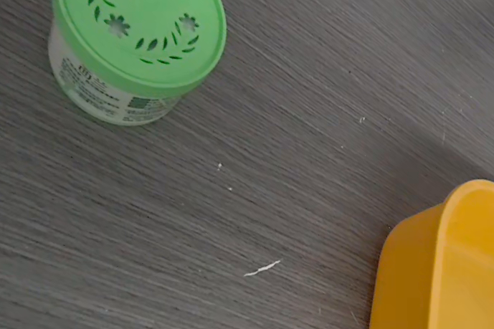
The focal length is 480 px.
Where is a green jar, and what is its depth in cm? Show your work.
Location: (139, 24)
Opposite edges: (53, 17), (226, 32)
Apparent size = √((226 - 53)² + (32 - 17)²) = 174 px
Actual size ≈ 6.9 cm
Depth = focal length · actual size / apparent size = 480 · 6.9 / 174 = 19.0 cm
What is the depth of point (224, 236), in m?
0.253
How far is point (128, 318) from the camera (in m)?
0.218
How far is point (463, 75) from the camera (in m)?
0.416
